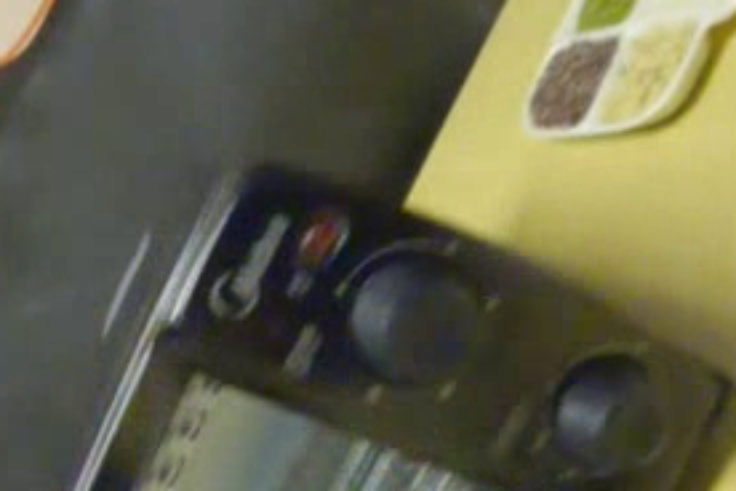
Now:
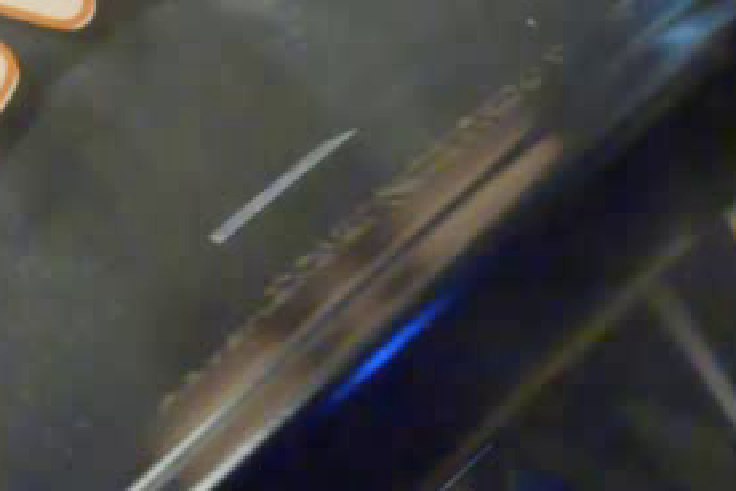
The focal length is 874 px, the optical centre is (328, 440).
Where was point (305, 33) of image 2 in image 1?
[142, 59]
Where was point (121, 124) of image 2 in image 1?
[44, 183]
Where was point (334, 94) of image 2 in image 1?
[188, 103]
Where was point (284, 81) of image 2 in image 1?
[145, 101]
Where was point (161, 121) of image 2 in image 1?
[72, 173]
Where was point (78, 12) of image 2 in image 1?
out of view
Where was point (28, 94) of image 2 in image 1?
out of view
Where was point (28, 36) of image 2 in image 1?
out of view
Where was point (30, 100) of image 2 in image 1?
out of view
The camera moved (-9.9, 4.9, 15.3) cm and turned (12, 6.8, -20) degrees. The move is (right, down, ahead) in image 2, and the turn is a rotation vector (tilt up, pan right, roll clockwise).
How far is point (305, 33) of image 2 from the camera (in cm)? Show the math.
Match in image 1: (142, 59)
Lens distortion: too large to triangulate
Depth by eye: about 48.5 cm
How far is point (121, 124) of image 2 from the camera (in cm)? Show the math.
Match in image 1: (44, 183)
Lens distortion: too large to triangulate
Depth by eye: about 48.0 cm
